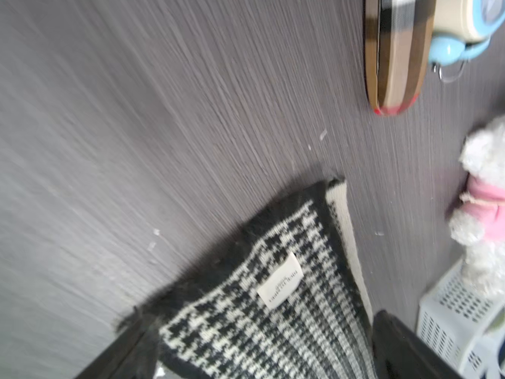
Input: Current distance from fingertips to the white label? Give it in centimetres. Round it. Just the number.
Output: 17
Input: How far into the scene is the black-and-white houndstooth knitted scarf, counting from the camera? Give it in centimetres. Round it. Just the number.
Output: 31
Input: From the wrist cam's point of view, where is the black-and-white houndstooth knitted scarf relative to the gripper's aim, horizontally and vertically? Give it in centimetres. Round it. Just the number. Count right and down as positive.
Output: [3, 23]
